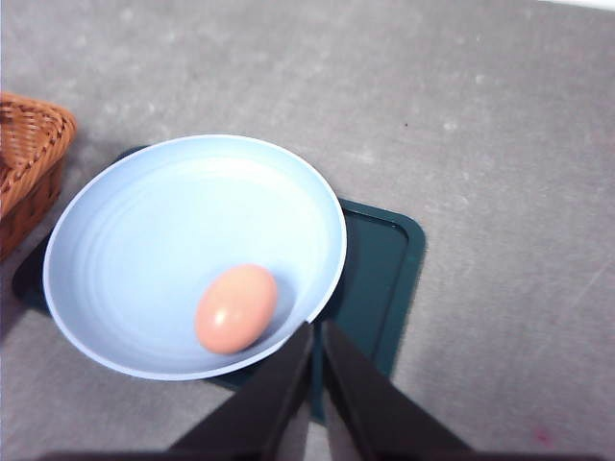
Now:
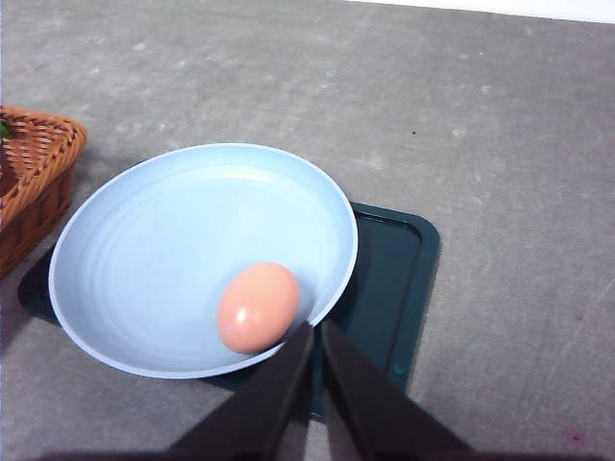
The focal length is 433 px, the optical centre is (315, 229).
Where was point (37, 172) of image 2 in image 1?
[28, 166]
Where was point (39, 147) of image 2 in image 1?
[28, 134]
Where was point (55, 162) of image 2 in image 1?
[45, 155]
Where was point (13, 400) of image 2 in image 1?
[13, 393]
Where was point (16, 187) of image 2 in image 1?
[8, 182]
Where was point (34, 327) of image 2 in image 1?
[29, 319]
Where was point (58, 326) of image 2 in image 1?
[52, 320]
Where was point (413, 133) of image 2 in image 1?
[405, 124]
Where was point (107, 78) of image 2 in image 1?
[93, 50]
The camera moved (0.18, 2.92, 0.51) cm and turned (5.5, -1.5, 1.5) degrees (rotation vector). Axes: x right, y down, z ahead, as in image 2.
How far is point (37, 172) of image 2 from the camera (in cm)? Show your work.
Match in image 1: (28, 166)
Lens distortion: small
Corrected for the turn = (28, 166) rotated by (-5.5, 1.5, -1.5) degrees = (45, 216)
Shift in y = 216 - 172 = 44 px
Pixels from centre = 216 - 229 = -13 px
Depth = (focal length * move down - pixels from centre * move ahead) / shift = (433 * 2.92 - (-13) * 0.51) / 44 = (1264.36 - (-6.63)) / 44 = 1270.99 / 44 = 28.9 cm
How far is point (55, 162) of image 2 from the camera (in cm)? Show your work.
Match in image 1: (45, 155)
Lens distortion: small
Corrected for the turn = (45, 155) rotated by (-5.5, 1.5, -1.5) degrees = (62, 205)
Shift in y = 205 - 162 = 43 px
Pixels from centre = 205 - 229 = -24 px
Depth = (focal length * move down - pixels from centre * move ahead) / shift = (433 * 2.92 - (-24) * 0.51) / 43 = (1264.36 - (-12.24)) / 43 = 1276.6 / 43 = 29.7 cm
